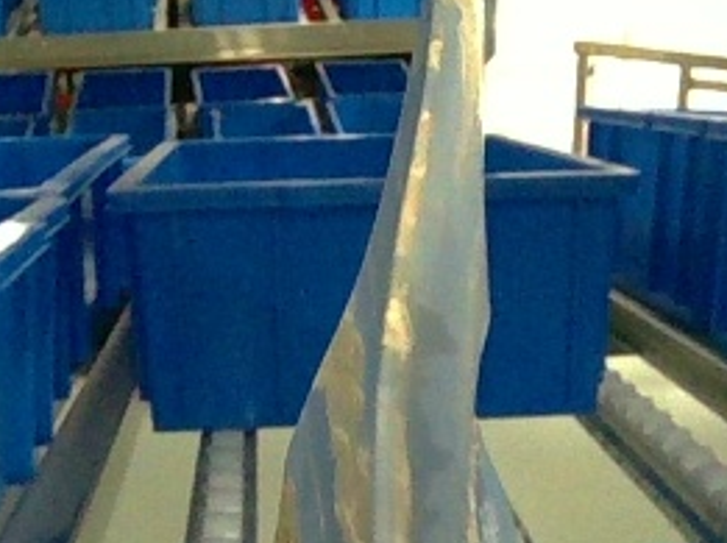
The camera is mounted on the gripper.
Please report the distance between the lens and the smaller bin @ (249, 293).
72.2 centimeters from the camera.
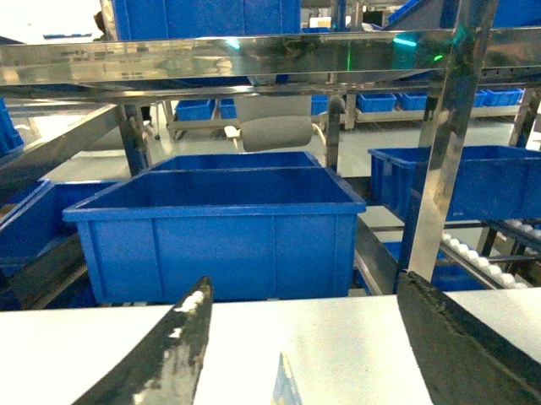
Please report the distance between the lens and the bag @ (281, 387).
24.3 centimeters from the camera.
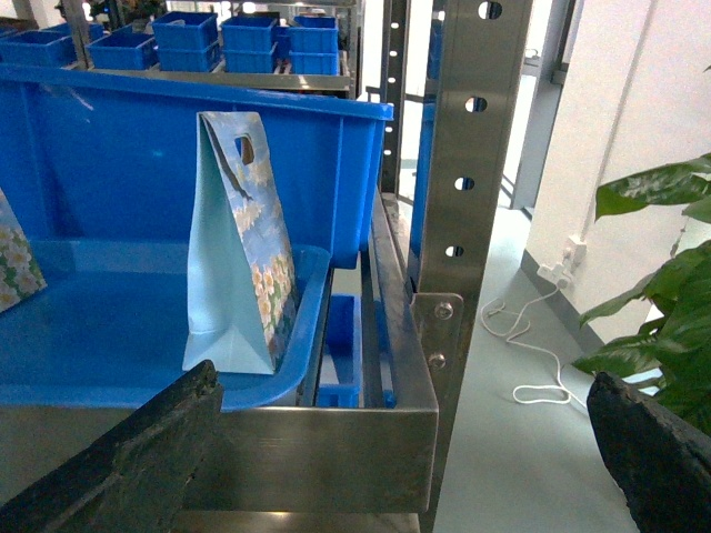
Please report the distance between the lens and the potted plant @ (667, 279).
87.3 centimeters from the camera.
